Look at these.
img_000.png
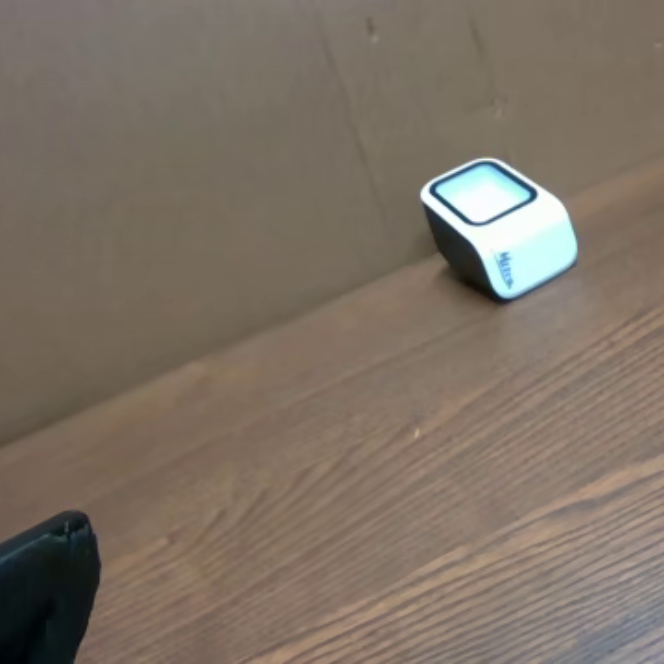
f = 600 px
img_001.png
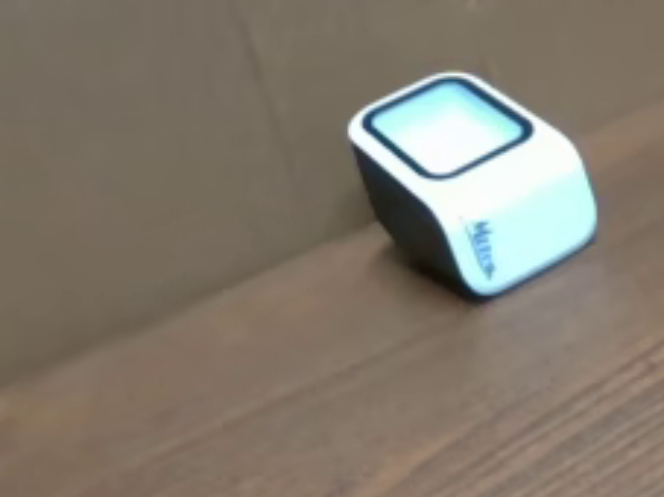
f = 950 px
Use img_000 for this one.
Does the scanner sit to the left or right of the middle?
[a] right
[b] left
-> a
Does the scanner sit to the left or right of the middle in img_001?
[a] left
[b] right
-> b
